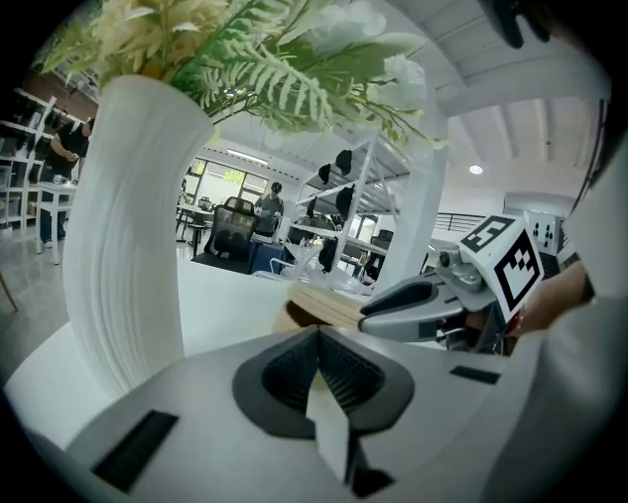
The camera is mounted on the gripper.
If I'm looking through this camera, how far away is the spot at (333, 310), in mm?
Around 164 millimeters
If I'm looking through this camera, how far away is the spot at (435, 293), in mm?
Around 129 millimeters
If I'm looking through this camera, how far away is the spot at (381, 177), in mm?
Around 1075 millimeters
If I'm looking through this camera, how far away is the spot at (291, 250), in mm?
Around 2276 millimeters
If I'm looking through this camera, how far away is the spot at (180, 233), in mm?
Around 2936 millimeters
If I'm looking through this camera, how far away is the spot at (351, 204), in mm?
Around 1051 millimeters
